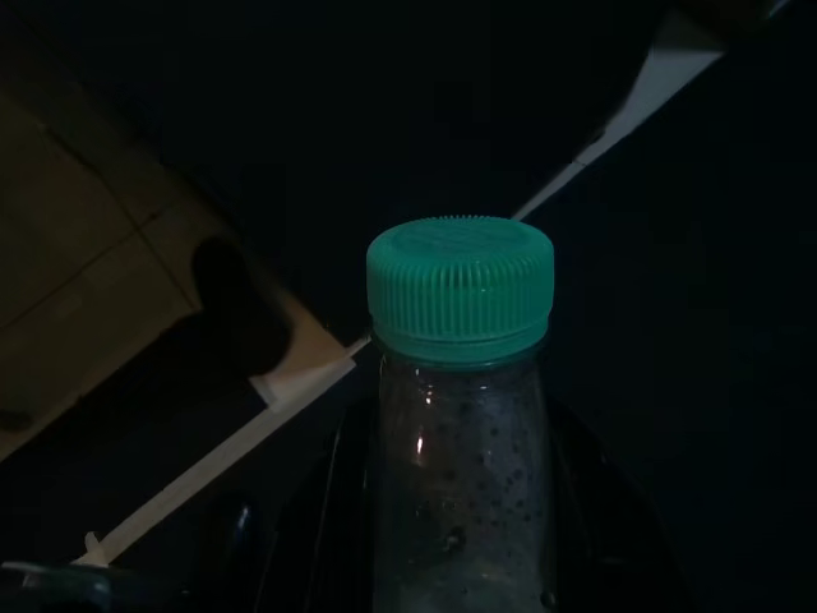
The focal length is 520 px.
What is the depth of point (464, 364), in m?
0.071
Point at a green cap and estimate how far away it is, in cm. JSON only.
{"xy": [461, 287], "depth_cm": 6.8}
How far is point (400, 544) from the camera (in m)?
0.082
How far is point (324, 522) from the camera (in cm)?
7.4
